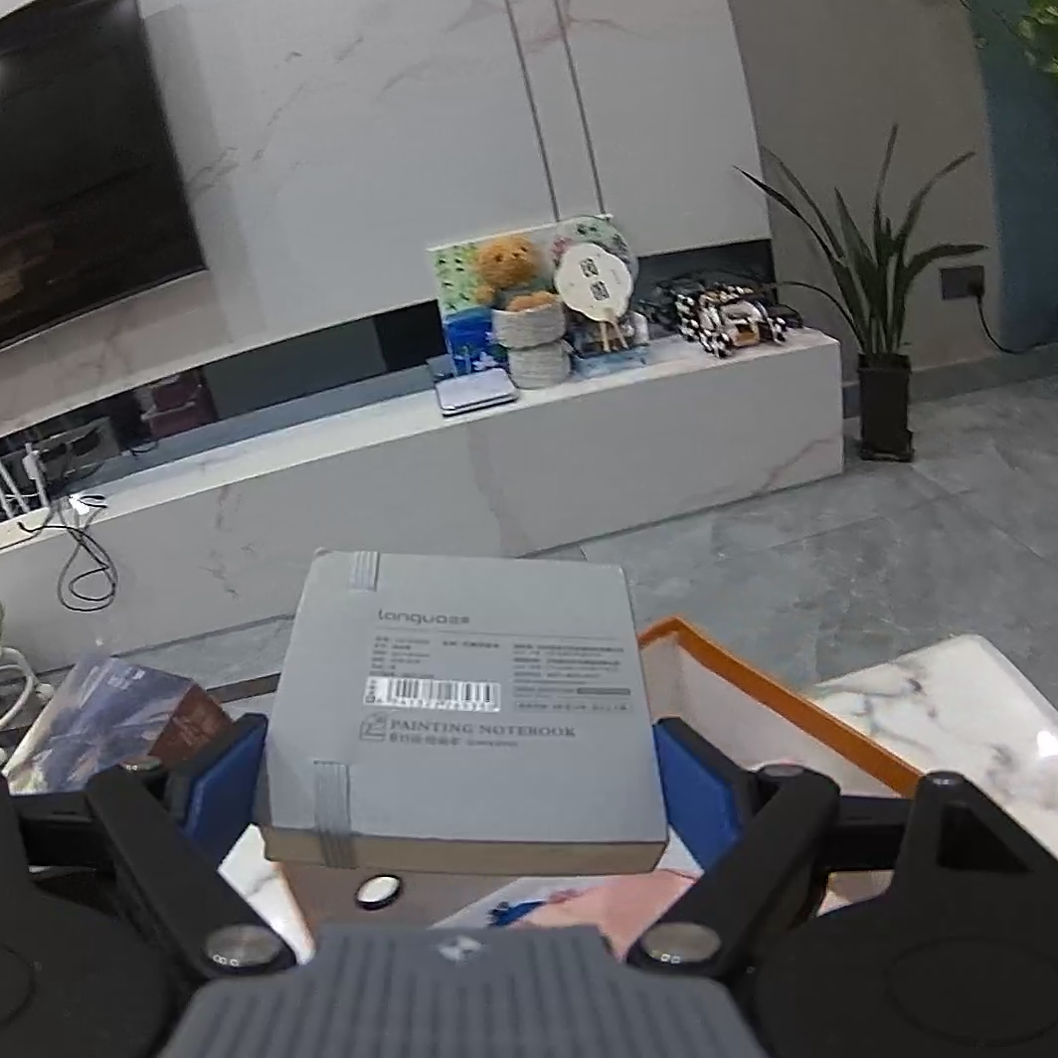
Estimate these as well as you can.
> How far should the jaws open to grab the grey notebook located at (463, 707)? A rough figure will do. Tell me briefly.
Around 0.07 metres across.
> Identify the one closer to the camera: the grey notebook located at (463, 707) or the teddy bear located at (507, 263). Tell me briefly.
The grey notebook.
